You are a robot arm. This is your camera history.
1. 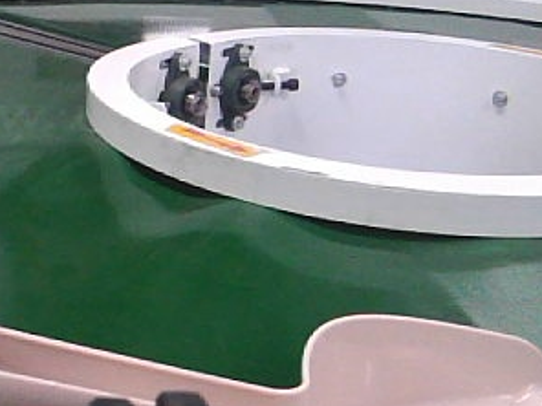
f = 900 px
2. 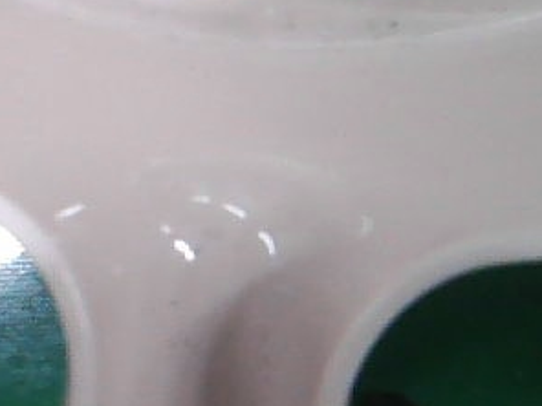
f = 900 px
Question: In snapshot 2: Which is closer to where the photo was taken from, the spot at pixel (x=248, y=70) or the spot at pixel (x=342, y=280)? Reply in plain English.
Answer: Of the spot at pixel (x=248, y=70) and the spot at pixel (x=342, y=280), the camera is closer to the spot at pixel (x=342, y=280).

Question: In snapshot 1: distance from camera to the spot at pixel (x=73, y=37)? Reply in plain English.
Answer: The scene depth at the spot at pixel (x=73, y=37) is 1.208 metres.

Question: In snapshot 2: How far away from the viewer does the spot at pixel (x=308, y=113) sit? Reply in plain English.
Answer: Looking through the camera, the spot at pixel (x=308, y=113) is about 0.127 metres away.

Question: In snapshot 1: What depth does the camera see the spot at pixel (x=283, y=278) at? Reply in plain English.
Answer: From the lens, the spot at pixel (x=283, y=278) is about 0.563 metres away.

